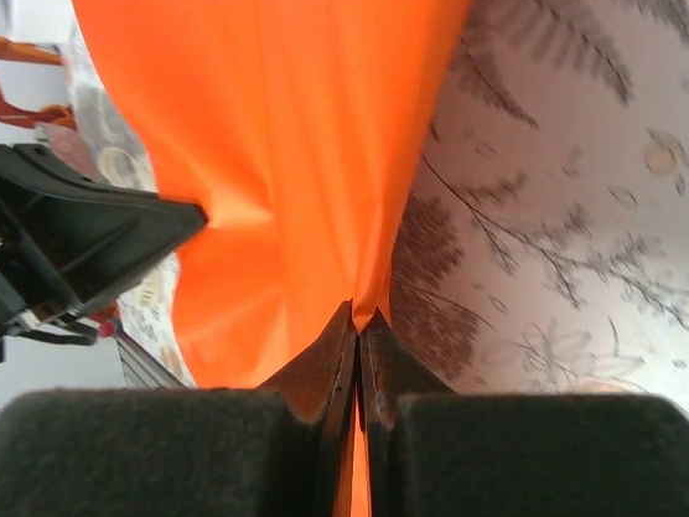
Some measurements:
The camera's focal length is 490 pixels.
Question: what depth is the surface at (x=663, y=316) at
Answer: 139 millimeters.

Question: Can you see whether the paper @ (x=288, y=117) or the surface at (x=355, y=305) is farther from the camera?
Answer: The paper @ (x=288, y=117).

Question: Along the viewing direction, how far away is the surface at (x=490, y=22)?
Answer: 160 millimeters.

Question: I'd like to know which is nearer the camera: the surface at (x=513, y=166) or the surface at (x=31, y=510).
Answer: The surface at (x=31, y=510).

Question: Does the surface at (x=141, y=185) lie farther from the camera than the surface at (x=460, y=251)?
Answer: Yes.

